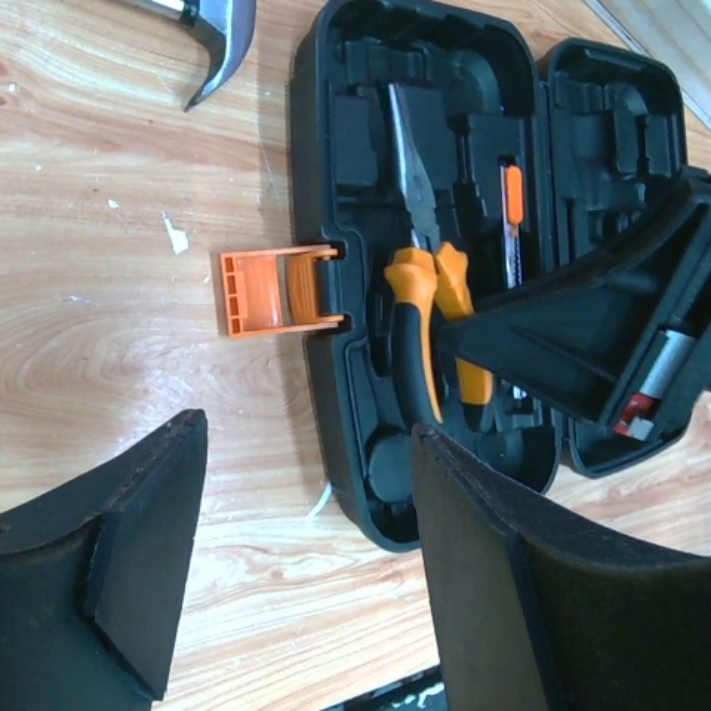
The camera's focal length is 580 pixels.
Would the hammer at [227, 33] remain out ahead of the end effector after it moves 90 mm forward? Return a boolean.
True
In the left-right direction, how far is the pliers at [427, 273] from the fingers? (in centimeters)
Right: 4.9 cm
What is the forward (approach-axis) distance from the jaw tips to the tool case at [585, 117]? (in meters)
About 0.272 m
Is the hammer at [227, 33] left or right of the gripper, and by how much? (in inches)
Left: 1.4 in
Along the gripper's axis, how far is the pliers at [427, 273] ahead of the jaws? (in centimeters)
About 11.0 cm
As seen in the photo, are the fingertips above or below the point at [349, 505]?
Above
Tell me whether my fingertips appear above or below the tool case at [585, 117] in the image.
Below
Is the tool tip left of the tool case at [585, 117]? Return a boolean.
True
